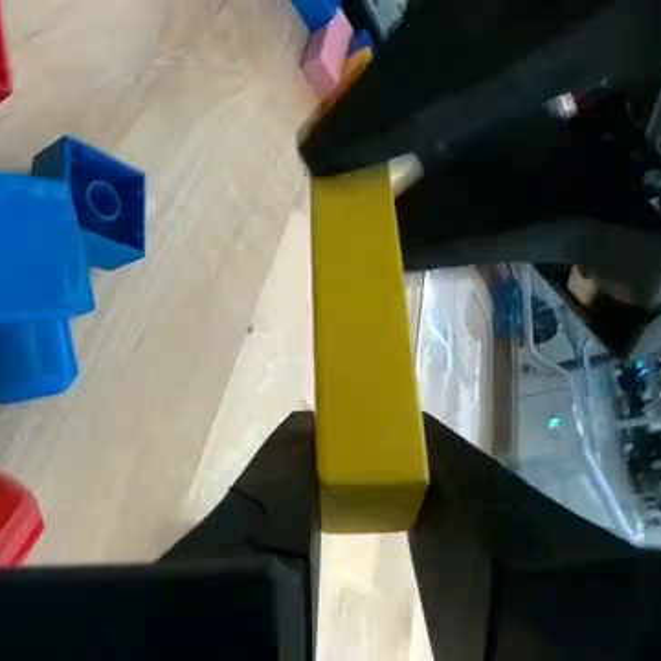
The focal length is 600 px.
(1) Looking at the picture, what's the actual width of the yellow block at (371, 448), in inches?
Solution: 0.6 in.
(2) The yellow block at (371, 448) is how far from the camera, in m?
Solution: 0.083 m.
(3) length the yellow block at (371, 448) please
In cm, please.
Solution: 6.2 cm.
